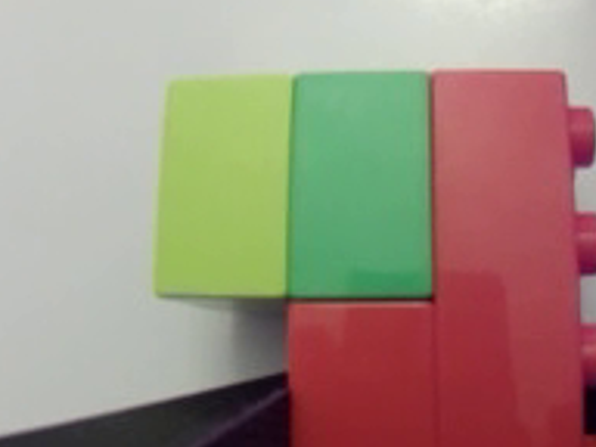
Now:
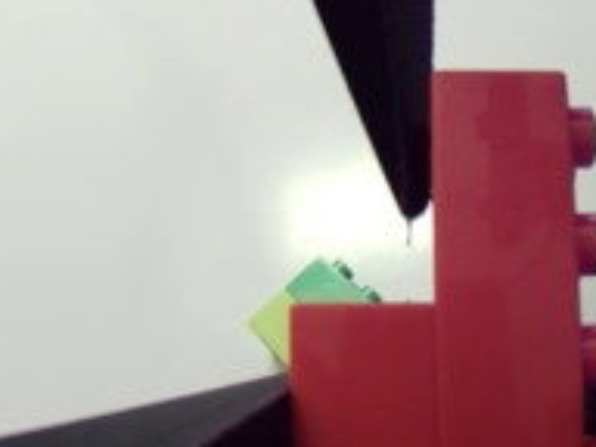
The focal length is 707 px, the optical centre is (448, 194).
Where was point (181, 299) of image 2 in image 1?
out of view
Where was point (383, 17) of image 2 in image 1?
moved
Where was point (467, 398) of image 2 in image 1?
moved
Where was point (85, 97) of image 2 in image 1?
out of view
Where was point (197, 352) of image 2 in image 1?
out of view
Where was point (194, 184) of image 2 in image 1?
out of view
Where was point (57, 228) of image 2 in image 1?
out of view
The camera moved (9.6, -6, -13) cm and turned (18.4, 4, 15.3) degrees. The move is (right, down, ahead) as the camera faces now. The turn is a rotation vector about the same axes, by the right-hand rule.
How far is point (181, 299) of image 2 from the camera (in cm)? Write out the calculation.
Match in image 1: out of view, so can't triangulate
Estimated depth: about 28.9 cm
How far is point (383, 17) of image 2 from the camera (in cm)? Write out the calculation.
Match in image 1: it moved, so can't triangulate
Estimated depth: about 9.8 cm
